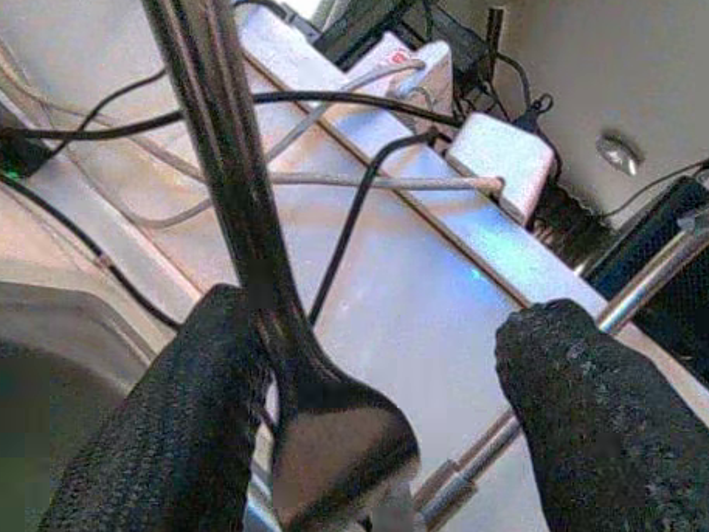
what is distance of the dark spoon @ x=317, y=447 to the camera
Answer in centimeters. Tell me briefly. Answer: Roughly 10.5 centimeters.
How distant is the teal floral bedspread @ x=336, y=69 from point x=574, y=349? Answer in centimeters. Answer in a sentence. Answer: I can't tell, because I don't see any teal floral bedspread.
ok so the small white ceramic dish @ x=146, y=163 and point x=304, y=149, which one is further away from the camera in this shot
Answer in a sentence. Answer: I don't see the small white ceramic dish anywhere in the frame.
